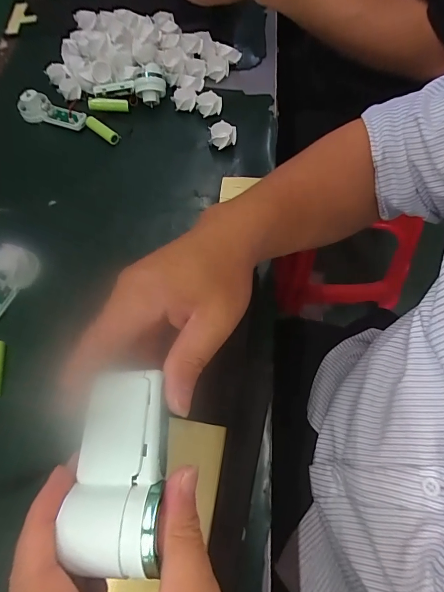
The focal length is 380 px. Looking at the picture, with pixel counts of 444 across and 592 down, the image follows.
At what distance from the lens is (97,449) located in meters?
0.193

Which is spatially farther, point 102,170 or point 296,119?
point 296,119

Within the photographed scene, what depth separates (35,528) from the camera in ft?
0.530

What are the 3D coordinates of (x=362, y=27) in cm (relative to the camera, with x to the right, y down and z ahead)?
(17.1, -32.6, 46.0)

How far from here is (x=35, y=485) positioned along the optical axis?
0.300m

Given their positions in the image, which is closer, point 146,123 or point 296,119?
point 146,123

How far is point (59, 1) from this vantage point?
2.075 feet

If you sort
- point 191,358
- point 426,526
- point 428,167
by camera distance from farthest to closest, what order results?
point 428,167 > point 426,526 > point 191,358

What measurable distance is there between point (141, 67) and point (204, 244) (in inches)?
15.01

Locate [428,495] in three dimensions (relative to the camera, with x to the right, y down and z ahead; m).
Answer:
(0.136, 0.131, 0.249)

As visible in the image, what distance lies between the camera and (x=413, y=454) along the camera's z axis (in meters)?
0.264

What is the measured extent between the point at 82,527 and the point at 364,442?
218mm

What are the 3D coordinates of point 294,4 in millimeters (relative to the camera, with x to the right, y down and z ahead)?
(89, -357, 465)

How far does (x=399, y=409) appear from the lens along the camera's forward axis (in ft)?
0.915

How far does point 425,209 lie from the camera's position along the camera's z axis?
12.98 inches

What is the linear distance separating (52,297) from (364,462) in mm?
319

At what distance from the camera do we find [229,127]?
44.2 cm

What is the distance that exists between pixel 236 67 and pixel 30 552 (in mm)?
557

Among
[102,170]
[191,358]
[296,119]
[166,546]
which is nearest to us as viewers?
[166,546]

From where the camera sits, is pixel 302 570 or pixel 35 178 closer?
pixel 302 570

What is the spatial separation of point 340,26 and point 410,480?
0.501 m

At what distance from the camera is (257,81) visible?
1.657 ft

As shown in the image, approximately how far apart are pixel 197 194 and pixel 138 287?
0.789 ft
